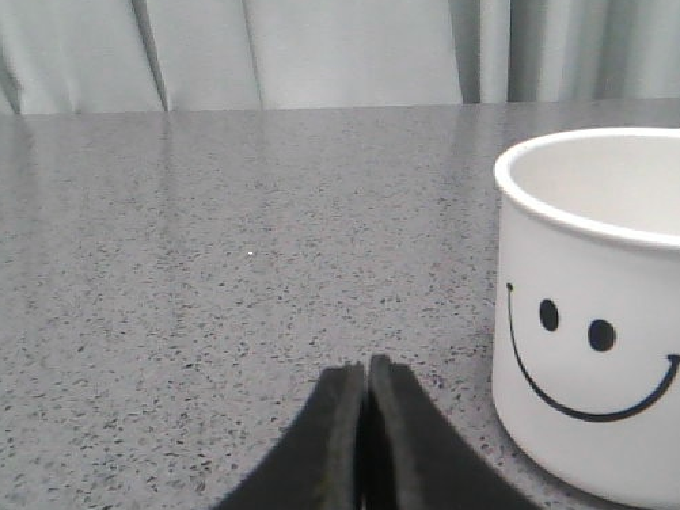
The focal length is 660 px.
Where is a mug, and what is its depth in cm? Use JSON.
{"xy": [641, 318], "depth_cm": 15.5}
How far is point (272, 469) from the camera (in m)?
0.081
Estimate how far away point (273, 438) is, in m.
0.222
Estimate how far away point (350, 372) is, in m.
0.115
